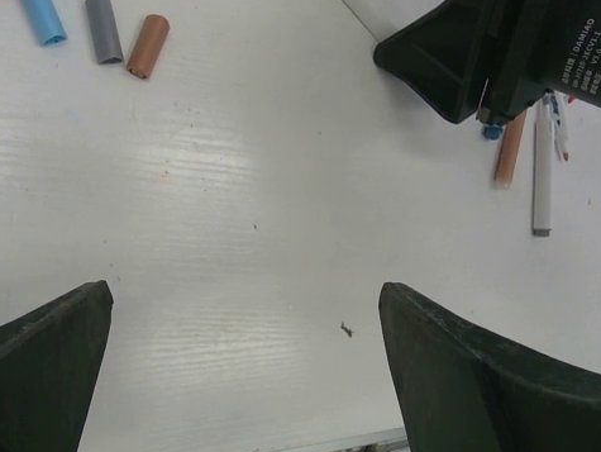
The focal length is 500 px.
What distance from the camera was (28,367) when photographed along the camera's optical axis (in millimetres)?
95

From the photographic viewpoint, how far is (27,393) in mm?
94

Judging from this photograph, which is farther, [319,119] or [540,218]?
[540,218]

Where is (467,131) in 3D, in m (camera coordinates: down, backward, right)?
(-0.069, -0.369, 0.120)

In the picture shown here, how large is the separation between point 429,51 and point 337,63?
5.5cm

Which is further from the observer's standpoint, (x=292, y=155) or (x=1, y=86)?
(x=292, y=155)

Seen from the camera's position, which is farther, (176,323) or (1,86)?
(176,323)

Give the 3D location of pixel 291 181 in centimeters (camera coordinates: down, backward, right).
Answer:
(-2.6, -29.3, -0.6)

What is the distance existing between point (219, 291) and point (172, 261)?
3.2 centimetres

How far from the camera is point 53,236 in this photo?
225 millimetres

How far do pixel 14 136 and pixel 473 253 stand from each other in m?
0.309

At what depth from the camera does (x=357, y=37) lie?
12.44 inches

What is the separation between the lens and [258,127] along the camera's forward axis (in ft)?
0.922

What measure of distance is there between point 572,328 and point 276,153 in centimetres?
32.3

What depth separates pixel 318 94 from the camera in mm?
301

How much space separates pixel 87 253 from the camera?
234 mm

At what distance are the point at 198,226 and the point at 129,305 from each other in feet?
0.179

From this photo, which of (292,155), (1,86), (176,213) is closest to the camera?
(1,86)

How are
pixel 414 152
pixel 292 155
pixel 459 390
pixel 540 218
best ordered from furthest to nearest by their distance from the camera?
pixel 540 218
pixel 414 152
pixel 292 155
pixel 459 390

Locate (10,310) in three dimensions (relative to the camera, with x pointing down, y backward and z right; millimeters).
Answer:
(39, -216, -133)

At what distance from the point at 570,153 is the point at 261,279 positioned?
30.5 cm

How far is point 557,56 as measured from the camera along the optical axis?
23.3 cm

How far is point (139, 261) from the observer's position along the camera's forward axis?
0.810ft
